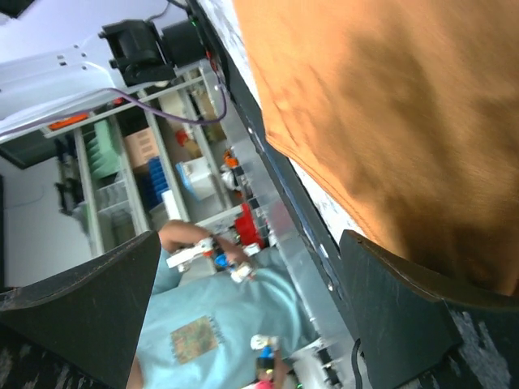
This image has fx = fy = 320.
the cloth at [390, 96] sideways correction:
right by 5.1 cm
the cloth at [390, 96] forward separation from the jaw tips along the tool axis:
1.6 cm
